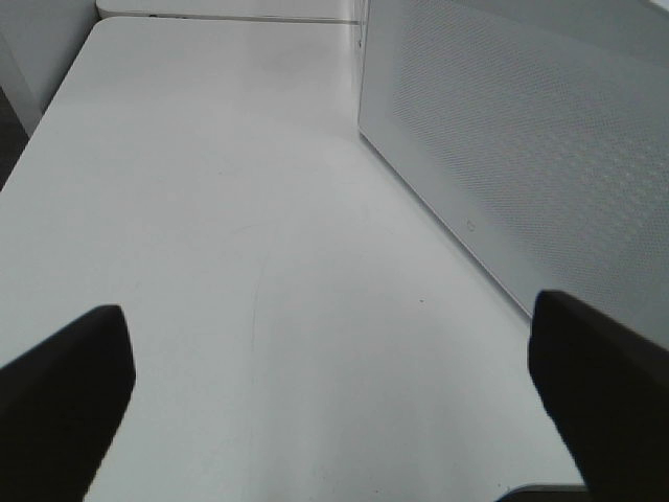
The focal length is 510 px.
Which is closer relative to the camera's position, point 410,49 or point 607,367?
point 607,367

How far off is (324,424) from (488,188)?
0.683 ft

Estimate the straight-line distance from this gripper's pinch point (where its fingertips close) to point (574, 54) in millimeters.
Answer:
246

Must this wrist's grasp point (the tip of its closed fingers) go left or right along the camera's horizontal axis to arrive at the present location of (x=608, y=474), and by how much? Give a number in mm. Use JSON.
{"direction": "right", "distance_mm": 50}

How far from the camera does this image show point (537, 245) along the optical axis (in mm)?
368

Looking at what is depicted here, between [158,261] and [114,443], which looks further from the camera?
[158,261]

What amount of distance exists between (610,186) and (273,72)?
429 millimetres

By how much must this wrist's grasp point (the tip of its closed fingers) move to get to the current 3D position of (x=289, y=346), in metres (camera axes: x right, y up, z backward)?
(-0.033, -0.058, -0.270)

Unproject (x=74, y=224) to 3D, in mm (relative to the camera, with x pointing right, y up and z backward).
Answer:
(-229, 3, -462)

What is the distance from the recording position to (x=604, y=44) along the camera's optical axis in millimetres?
266

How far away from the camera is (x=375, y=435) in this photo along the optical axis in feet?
1.151

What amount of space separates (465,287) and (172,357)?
0.780 ft

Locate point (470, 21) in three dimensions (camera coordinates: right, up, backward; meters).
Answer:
(0.092, 0.137, -0.344)

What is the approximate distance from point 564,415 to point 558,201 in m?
0.251

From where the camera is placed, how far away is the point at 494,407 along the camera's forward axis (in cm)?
36.6

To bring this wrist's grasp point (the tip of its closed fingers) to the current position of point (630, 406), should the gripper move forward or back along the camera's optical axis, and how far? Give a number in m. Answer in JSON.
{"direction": "back", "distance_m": 0.034}

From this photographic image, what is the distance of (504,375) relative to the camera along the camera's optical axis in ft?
1.250

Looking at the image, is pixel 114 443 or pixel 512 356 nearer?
pixel 114 443

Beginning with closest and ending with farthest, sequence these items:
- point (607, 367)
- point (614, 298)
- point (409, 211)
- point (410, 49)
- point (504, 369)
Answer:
1. point (607, 367)
2. point (614, 298)
3. point (504, 369)
4. point (410, 49)
5. point (409, 211)

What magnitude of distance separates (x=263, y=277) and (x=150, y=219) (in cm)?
12.4

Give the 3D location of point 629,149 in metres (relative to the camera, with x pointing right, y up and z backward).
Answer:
(0.158, 0.042, -0.277)

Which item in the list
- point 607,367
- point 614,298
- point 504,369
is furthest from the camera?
point 504,369

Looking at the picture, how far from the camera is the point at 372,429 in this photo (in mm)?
353

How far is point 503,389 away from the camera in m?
0.375

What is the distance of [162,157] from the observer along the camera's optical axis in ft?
1.708

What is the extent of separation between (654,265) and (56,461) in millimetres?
301

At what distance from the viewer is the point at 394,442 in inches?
13.71
